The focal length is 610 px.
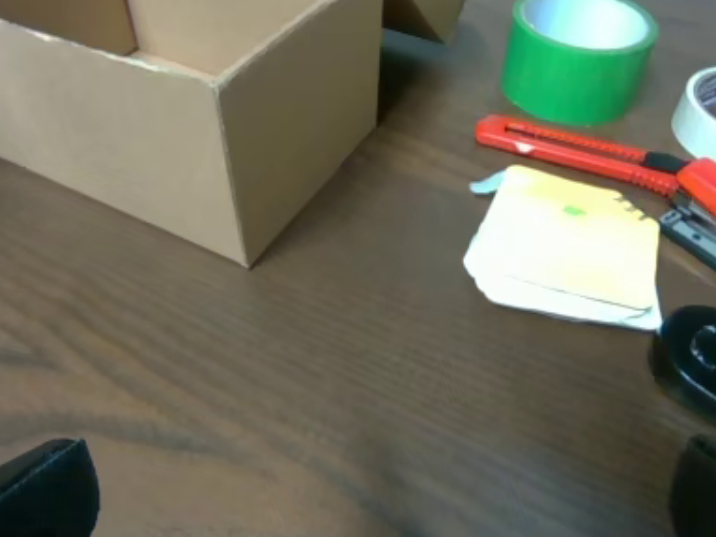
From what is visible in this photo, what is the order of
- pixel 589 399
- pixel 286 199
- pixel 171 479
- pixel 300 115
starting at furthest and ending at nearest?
pixel 286 199
pixel 300 115
pixel 589 399
pixel 171 479

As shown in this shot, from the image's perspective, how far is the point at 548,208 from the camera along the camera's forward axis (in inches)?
11.52

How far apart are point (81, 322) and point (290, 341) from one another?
93 mm

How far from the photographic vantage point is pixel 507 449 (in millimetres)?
232

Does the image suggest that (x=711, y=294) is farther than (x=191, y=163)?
Yes

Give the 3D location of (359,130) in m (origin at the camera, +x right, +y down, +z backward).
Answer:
(0.001, -0.079, -0.346)

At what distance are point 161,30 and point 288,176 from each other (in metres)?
0.187

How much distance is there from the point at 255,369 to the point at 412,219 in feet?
0.379

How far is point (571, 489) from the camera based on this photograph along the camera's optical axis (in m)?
0.222

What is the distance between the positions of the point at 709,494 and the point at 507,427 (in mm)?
159

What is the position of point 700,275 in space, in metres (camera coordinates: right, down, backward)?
(0.169, 0.004, -0.291)

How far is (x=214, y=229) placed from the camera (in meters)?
0.281

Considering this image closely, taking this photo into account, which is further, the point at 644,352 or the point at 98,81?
the point at 644,352

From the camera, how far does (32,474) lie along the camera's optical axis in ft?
0.271

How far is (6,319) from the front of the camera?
10.71 inches

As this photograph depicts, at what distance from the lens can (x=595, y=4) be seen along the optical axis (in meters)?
0.387

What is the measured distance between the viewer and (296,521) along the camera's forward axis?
0.215 meters

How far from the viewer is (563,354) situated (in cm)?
26.1

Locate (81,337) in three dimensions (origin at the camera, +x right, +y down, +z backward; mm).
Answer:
(-119, 30, -265)

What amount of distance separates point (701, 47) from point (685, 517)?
0.458 m

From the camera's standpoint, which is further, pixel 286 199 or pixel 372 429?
pixel 286 199

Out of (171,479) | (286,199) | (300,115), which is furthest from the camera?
(286,199)

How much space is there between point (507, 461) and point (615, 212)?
0.137 metres
